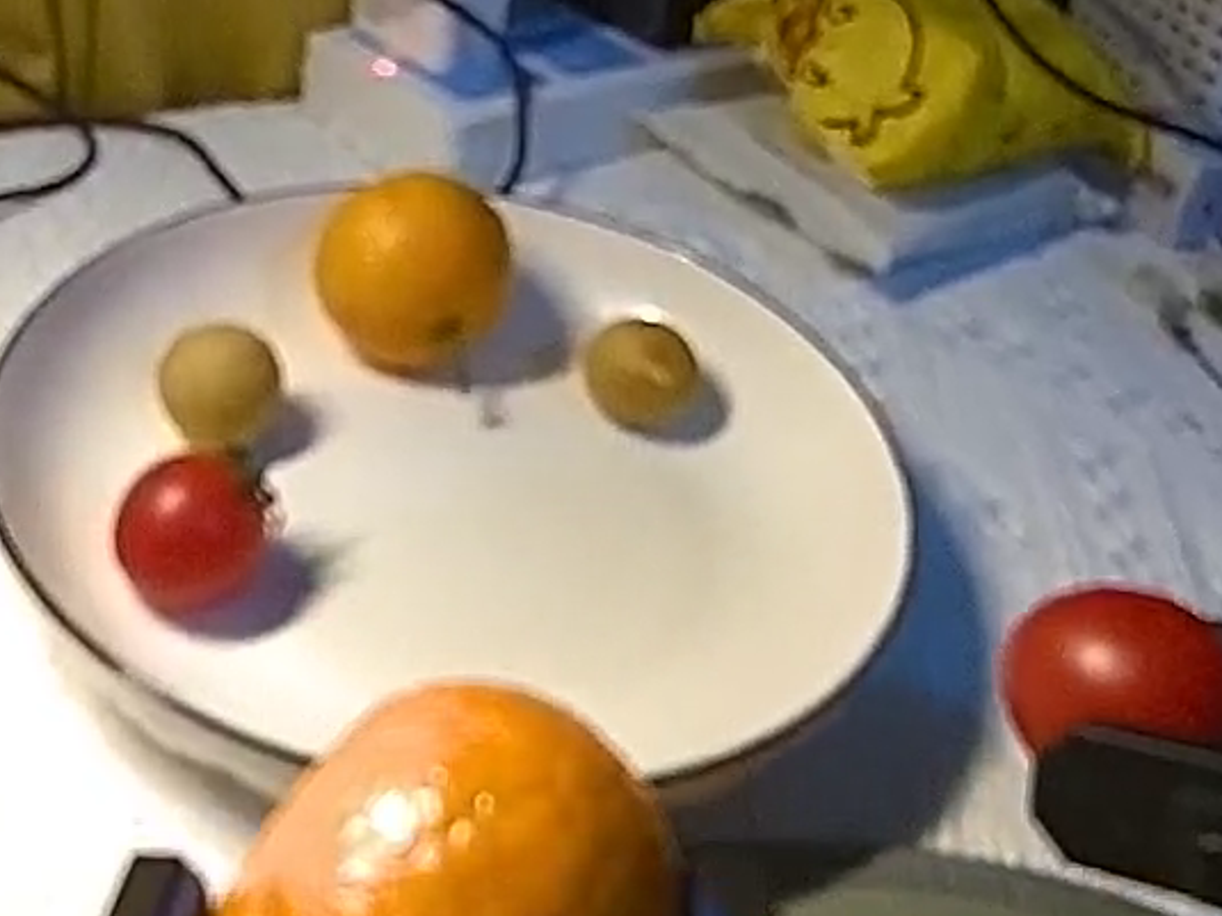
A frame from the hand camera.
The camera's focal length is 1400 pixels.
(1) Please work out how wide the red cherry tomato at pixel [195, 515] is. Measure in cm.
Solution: About 2.7 centimeters.
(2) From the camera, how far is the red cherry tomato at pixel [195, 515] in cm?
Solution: About 23.7 centimeters.
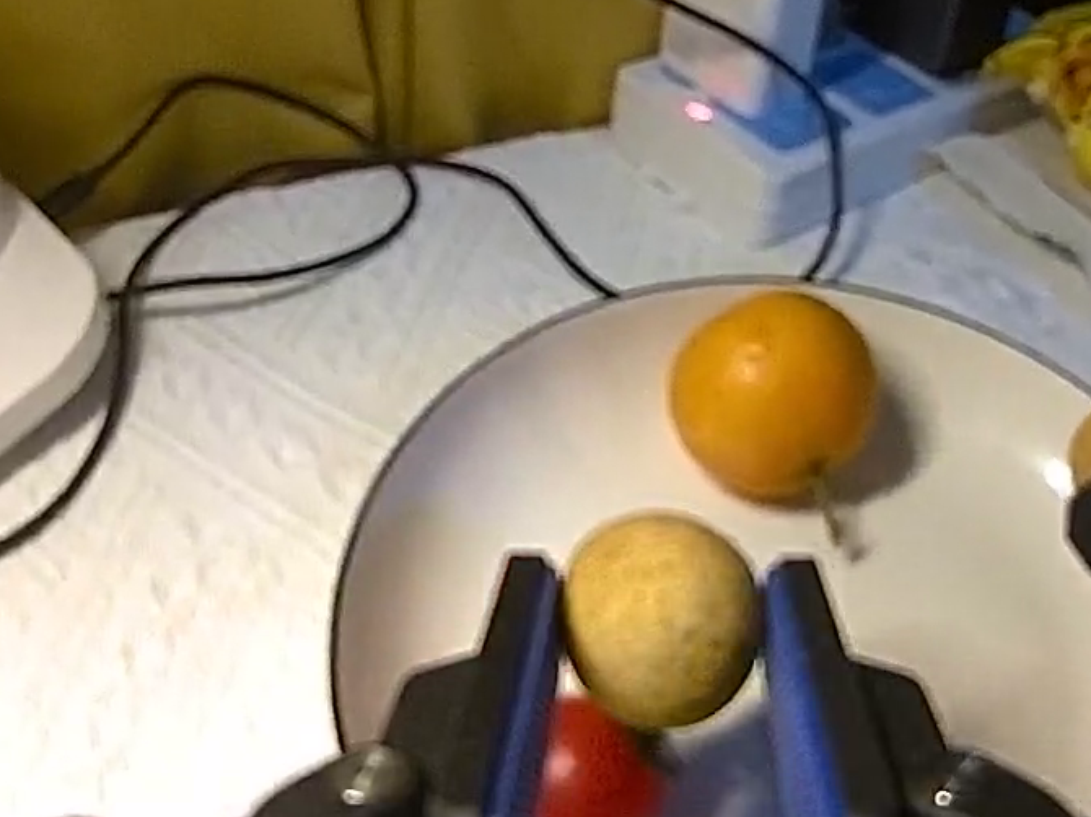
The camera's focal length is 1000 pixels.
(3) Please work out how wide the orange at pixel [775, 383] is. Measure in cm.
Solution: About 4.1 centimeters.
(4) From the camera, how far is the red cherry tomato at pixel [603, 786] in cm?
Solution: About 14.2 centimeters.
